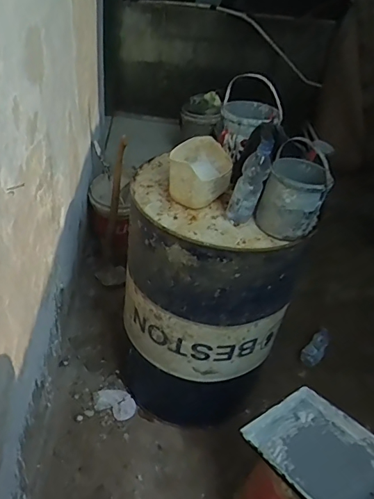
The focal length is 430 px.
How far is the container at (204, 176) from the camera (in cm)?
125.7
